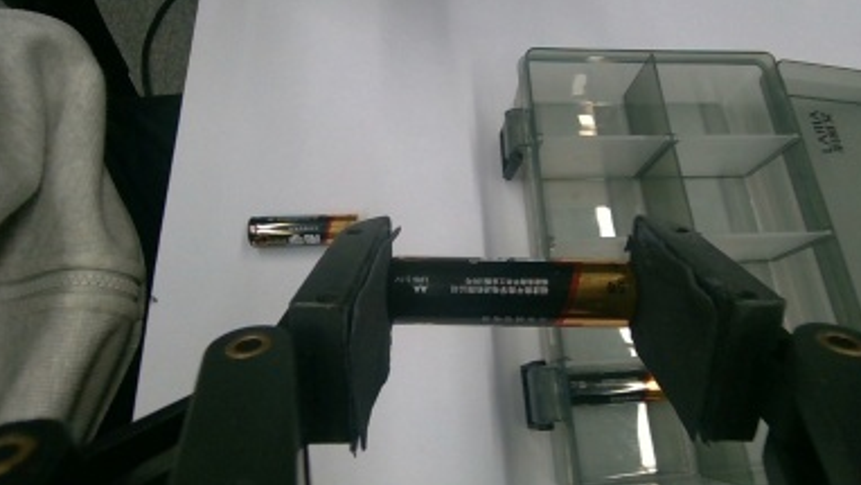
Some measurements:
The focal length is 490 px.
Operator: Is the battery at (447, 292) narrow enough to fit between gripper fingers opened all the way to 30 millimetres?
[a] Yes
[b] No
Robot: a
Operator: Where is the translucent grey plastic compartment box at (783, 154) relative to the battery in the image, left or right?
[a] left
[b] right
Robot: b
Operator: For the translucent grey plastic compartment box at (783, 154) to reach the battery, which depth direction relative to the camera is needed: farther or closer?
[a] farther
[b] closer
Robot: b
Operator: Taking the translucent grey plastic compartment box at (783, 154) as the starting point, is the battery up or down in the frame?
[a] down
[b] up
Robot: a
